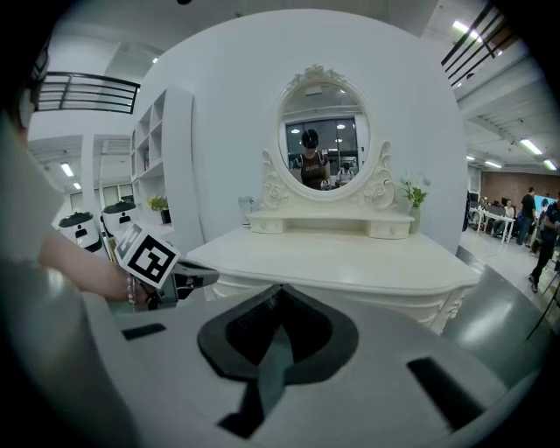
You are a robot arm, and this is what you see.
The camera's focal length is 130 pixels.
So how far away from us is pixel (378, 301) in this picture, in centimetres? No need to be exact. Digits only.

25

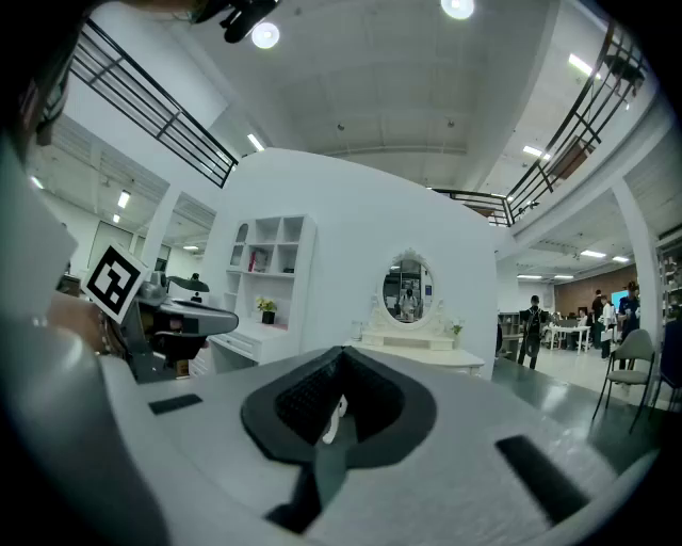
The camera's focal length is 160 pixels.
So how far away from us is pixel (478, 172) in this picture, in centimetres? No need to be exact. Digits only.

373

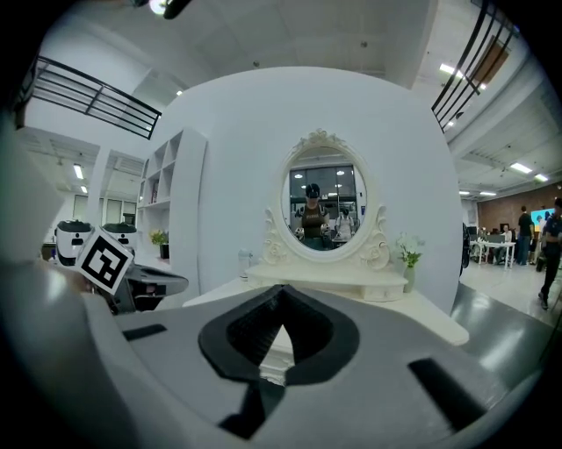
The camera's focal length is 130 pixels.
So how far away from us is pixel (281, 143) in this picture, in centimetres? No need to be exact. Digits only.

77

